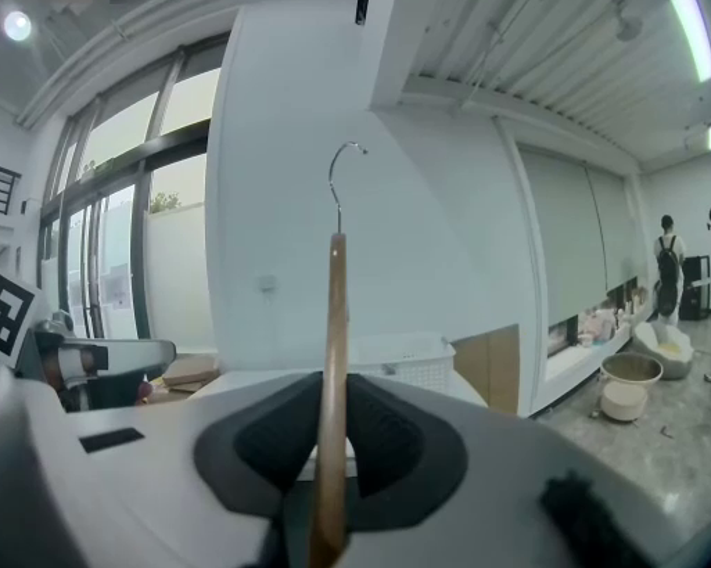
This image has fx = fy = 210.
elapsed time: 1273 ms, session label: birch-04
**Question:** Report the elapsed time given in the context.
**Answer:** The elapsed time is 1273 ms.

**Question:** Which lies at a shorter distance from the camera: the spot at (x=186, y=270) or the spot at (x=246, y=245)?
**Answer:** Between the spot at (x=186, y=270) and the spot at (x=246, y=245), the one that comes first in depth is the spot at (x=246, y=245).

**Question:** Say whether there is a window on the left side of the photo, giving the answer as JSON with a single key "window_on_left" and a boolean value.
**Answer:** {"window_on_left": true}

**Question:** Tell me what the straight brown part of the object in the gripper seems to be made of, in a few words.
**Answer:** Light brown wood

**Question:** ok so the container near (x=413, y=366) and the spot at (x=161, y=126), which one is further away from the camera in this shot
**Answer:** From the camera's viewpoint, the farther of the container near (x=413, y=366) and the spot at (x=161, y=126) is the spot at (x=161, y=126).

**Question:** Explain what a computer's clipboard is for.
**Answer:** A clipboard temporarily holds copied or cut data so that it can be pasted somewhere else.

**Question:** Tell me how far into the scene the spot at (x=387, y=151) sits, measured from the camera.
**Answer:** The camera sees the spot at (x=387, y=151) at a depth of 1.26 m.

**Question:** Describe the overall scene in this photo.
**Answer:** A gripper with dark fingers holds an object upright in the middle of a bright indoor room with pale walls. Tall windows are on the left, and on the right a person stands in the background near a window with a lowered blind. Some round containers sit on the grey floor on that side.

**Question:** The spot at (x=189, y=353) is how far from the container near (x=413, y=366)?
**Answer:** The distance separating the container near (x=413, y=366) and the spot at (x=189, y=353) is roughly 1.83 m.

